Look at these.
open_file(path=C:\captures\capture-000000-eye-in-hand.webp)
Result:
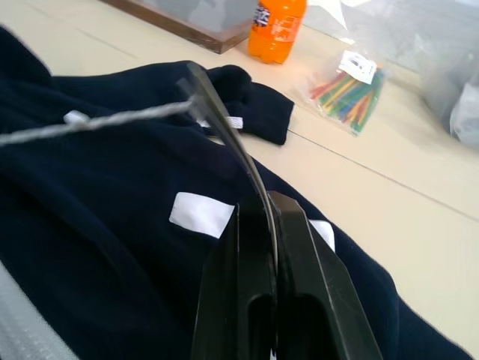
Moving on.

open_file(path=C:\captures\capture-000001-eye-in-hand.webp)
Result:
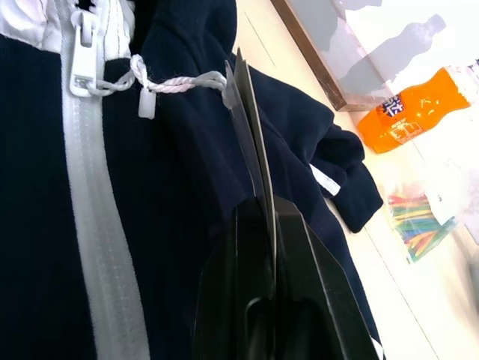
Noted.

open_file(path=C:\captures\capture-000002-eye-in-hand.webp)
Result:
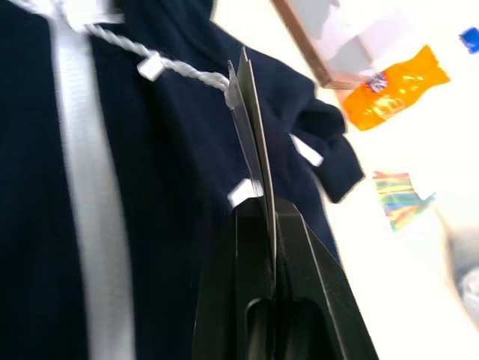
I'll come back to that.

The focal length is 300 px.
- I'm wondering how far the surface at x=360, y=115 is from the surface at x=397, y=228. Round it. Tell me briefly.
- roughly 15 centimetres
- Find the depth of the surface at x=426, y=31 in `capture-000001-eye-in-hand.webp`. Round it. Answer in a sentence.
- Its depth is about 54 centimetres.
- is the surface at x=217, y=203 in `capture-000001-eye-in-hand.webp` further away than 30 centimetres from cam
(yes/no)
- No
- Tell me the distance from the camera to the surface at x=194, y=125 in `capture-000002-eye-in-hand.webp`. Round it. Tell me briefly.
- Depth: 15 centimetres.
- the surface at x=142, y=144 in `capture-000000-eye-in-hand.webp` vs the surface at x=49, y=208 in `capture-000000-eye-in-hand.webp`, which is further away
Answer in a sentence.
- It's the surface at x=142, y=144 in `capture-000000-eye-in-hand.webp`.
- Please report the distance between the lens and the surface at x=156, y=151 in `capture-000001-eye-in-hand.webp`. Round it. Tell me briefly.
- About 12 centimetres from the camera.
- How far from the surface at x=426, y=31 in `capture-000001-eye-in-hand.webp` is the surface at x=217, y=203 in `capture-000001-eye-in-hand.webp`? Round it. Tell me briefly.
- ~61 centimetres
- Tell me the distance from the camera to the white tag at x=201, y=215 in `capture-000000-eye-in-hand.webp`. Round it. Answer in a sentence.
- The camera is 17 centimetres from the white tag at x=201, y=215 in `capture-000000-eye-in-hand.webp`.
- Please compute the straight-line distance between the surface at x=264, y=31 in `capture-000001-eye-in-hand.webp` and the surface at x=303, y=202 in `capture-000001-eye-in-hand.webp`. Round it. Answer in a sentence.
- It comes to 26 centimetres.
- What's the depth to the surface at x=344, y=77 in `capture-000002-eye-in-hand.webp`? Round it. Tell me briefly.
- 42 centimetres.
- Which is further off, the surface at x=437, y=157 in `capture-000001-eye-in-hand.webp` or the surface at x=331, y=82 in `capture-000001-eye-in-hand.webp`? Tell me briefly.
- Looks like the surface at x=437, y=157 in `capture-000001-eye-in-hand.webp`.
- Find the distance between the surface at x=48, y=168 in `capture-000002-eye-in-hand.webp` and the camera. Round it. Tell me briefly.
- About 11 centimetres.
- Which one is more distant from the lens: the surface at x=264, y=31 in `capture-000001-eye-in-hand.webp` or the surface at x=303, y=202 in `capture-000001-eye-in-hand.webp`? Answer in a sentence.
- The surface at x=264, y=31 in `capture-000001-eye-in-hand.webp` is further.
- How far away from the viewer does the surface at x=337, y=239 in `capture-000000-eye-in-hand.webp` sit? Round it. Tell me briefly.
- Roughly 17 centimetres from the viewpoint.
